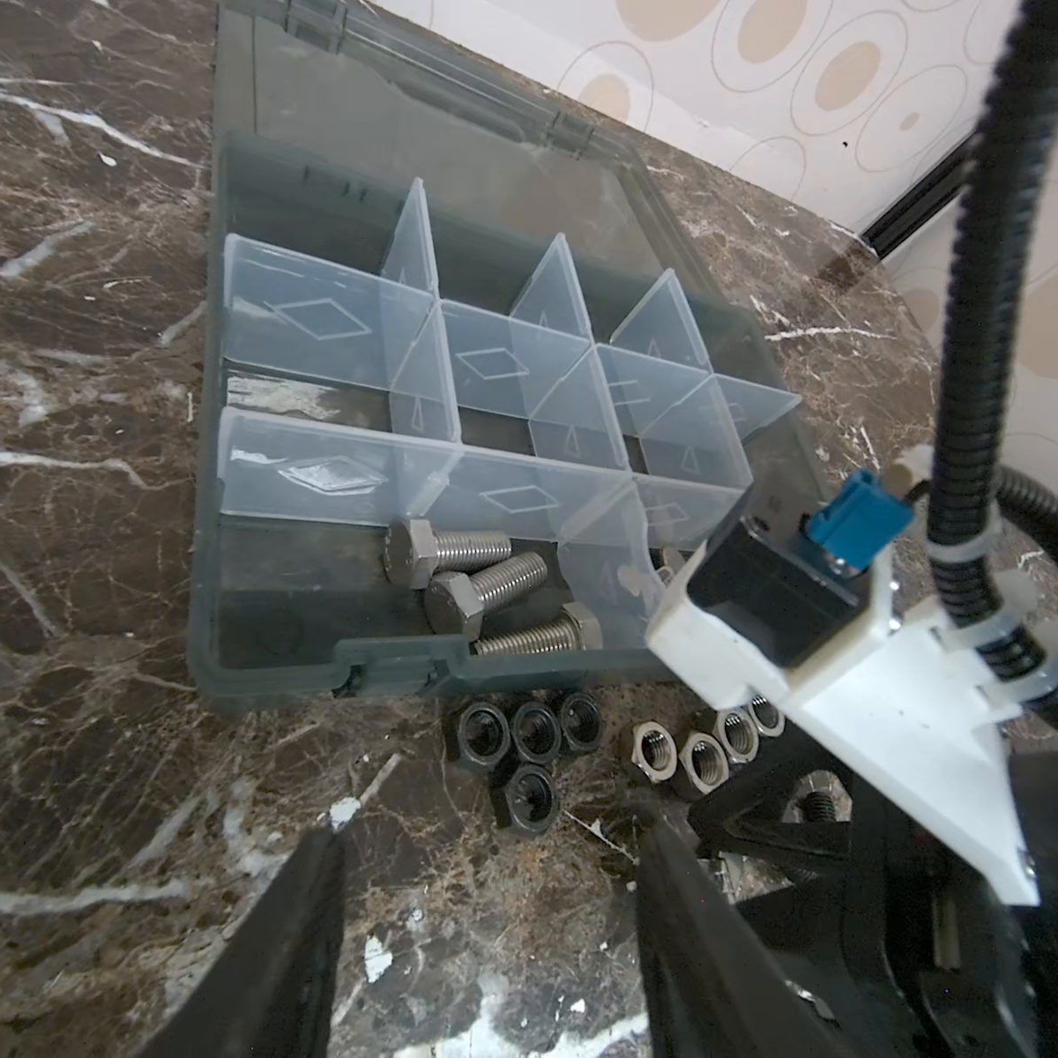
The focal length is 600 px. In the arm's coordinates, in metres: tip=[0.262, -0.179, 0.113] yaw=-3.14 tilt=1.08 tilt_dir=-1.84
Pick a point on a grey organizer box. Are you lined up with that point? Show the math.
Grey organizer box: pixel (633, 475)
Going straight down, the gripper lands at: (319, 893)
Error right in the image ≈ 0.086 m
Error up in the image ≈ 0.129 m
Image right, in the arm's axes = (cos(yaw), sin(yaw)) = (cos(-3.14), sin(-3.14)) = (-1.000, -0.002)
Image up, in the arm's axes = (-sin(yaw), cos(yaw)) = (0.002, -1.000)
Move = error right * image right + error up * image up = 0.086 * (-1.000, -0.002) + 0.129 * (0.002, -1.000) = (-0.086, -0.129) m
Goal = tip + move = (0.262, -0.179) + (-0.086, -0.129) = (0.176, -0.308) m
Distance to move = sqrt((-0.086)^2 + (-0.129)^2) = 0.155 m
Lined up (within 0.02 m)? 0.155 >= 0.02, so no
